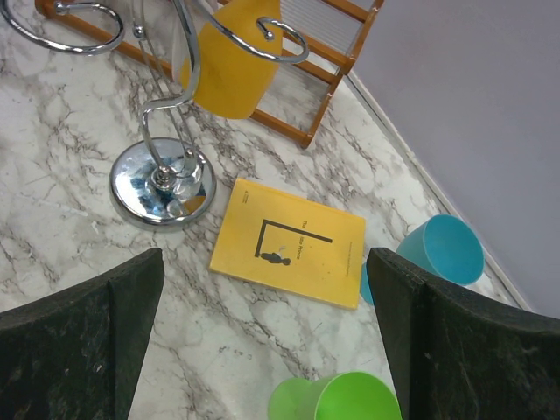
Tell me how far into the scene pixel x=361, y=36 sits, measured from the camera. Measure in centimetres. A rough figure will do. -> 50
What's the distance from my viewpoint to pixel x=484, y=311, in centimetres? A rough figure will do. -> 8
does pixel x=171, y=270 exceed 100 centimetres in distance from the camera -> no
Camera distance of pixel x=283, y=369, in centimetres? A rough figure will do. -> 44
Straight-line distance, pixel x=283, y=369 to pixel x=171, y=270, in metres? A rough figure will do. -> 0.19
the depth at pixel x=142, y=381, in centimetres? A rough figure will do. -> 39
